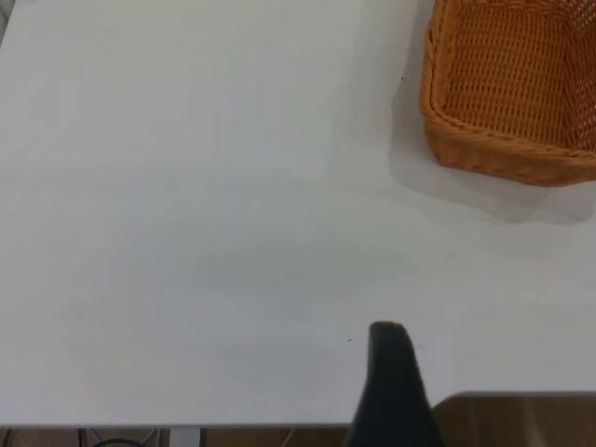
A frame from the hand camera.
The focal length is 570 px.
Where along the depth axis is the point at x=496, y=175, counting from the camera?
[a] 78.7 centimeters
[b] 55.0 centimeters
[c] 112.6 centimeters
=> b
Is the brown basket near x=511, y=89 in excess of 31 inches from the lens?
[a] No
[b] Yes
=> a
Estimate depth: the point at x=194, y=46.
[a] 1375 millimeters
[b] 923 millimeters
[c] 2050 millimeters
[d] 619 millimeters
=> d
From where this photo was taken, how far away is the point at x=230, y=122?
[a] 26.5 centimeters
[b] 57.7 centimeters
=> b
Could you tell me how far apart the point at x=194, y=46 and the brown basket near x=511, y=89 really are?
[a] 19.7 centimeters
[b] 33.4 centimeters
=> b
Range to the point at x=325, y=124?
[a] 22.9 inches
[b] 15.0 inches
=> a
